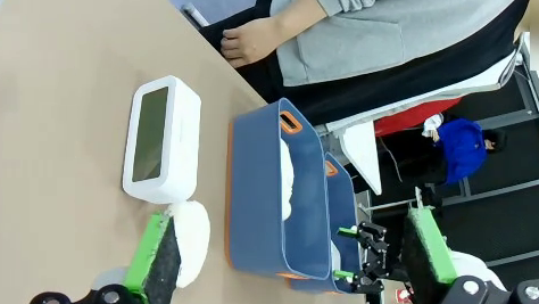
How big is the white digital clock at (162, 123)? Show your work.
True size: about 13.9 cm
Opposite edges: (158, 203), (165, 78)
Size in pixels = sqrt((165 - 158)^2 + (203 - 78)^2) = 125 px
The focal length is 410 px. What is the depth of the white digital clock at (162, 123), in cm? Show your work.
Depth = focal length * true size / size in pixels = 410 * 13.9 / 125 = 45.6 cm
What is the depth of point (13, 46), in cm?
31.7
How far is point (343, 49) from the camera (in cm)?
82.2
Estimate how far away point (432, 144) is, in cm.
332.5
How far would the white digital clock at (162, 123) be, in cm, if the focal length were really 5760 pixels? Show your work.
Depth = focal length * true size / size in pixels = 5760 * 13.9 / 125 = 640.5 cm
